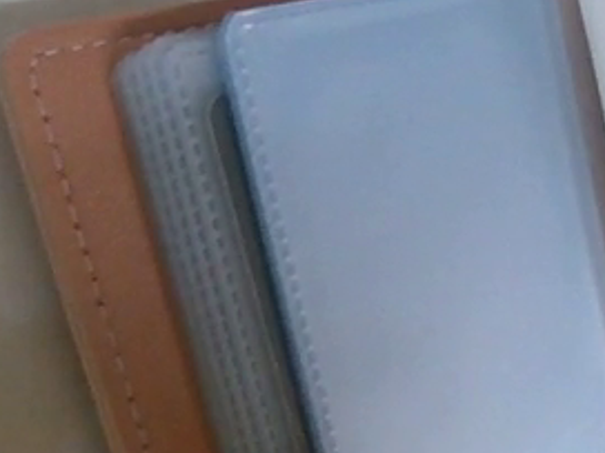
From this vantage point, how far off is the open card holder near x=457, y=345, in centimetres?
11.2 centimetres
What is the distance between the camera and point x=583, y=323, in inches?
5.1 inches
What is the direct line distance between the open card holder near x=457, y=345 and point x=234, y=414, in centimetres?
3.1 centimetres
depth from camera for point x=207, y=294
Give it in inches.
4.0 inches
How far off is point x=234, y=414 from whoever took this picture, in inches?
4.0 inches
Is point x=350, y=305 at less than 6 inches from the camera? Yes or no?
yes
